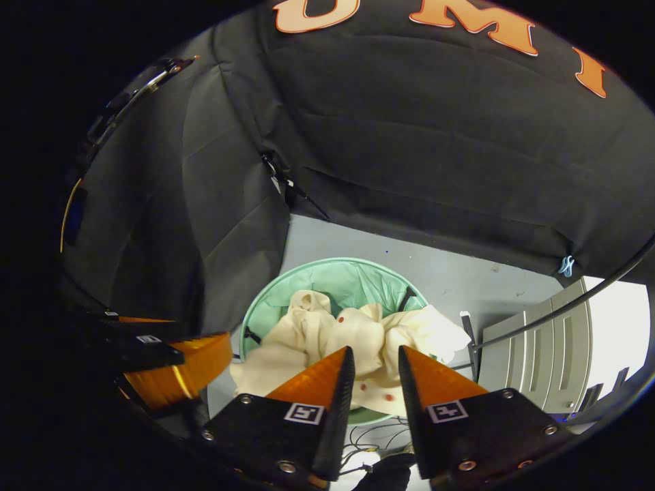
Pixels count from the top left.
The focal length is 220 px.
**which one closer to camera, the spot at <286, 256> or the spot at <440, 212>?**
spot at <440, 212>

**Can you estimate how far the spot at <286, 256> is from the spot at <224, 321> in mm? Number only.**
444

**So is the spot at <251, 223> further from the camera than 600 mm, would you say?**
yes

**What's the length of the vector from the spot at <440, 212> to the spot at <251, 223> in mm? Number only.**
734

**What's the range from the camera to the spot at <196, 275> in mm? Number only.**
709

